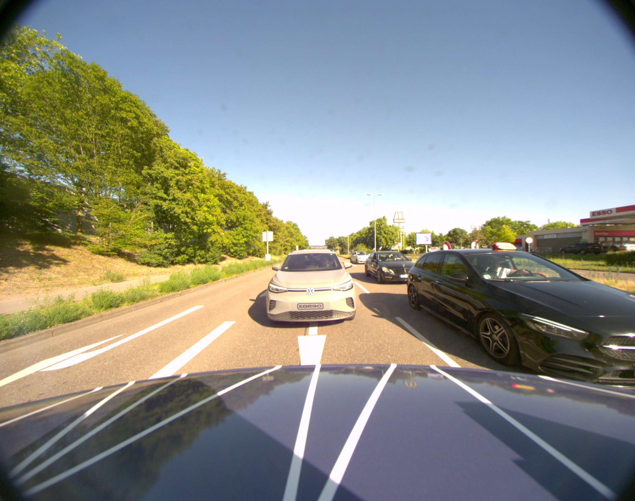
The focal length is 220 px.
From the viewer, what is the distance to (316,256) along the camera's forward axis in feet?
19.9

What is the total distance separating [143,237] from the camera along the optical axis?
13.9m

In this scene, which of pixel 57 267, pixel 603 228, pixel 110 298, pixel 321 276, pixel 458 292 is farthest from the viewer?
pixel 603 228

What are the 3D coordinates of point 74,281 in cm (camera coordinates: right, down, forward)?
(-1057, 123, 965)

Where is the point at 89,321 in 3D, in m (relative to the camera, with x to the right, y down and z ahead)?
(-5.57, 1.66, 5.42)

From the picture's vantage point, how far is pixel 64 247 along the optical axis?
12157 millimetres

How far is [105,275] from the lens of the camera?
11.2 m

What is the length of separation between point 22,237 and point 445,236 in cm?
7398

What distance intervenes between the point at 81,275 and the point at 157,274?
11.7ft

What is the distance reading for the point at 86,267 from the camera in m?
11.3

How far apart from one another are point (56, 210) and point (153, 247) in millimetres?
4677

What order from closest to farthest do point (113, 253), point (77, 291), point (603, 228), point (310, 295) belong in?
point (310, 295)
point (77, 291)
point (113, 253)
point (603, 228)

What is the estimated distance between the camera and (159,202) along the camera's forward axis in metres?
14.1

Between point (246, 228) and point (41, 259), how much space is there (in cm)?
1974

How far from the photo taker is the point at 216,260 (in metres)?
21.3

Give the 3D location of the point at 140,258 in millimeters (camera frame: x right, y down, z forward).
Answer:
(-11108, 356, 13861)

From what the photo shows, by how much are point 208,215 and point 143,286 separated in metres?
8.81

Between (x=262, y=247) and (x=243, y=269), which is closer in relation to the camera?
(x=243, y=269)

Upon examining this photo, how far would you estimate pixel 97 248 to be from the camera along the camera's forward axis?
13.4 metres

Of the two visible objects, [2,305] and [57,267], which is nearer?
[2,305]

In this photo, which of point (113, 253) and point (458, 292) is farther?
point (113, 253)

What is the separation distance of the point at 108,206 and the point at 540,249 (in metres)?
62.3

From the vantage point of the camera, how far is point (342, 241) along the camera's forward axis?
72.1 m
